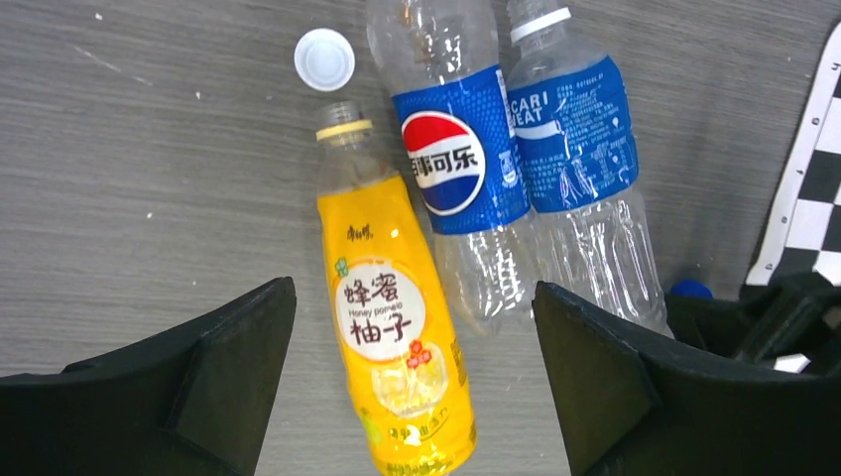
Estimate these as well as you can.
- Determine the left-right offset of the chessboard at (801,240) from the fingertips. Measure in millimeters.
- 302 millimeters to the right
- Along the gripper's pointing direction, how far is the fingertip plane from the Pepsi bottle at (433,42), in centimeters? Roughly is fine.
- About 12 centimeters
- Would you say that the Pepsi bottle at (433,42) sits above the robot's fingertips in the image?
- Yes
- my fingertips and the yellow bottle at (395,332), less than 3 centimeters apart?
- No
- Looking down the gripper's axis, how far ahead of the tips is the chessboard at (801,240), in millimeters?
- About 130 millimeters
